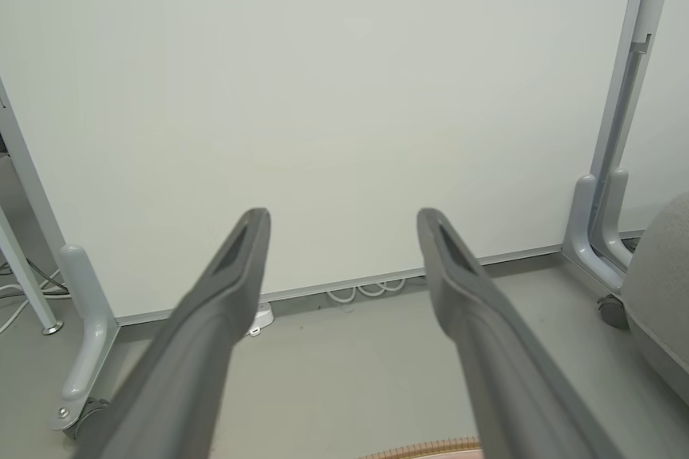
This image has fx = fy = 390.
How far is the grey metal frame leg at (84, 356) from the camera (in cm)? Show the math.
Physical size ~ 22.8 cm
Edges: (81, 413), (90, 264)
Apparent size = sqrt((90 - 81)**2 + (413 - 264)**2) = 149 px
Depth = focal length * physical size / apparent size = 390 * 22.8 / 149 = 59.7 cm
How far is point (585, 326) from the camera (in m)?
0.732
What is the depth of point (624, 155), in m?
0.776
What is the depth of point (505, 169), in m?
0.729
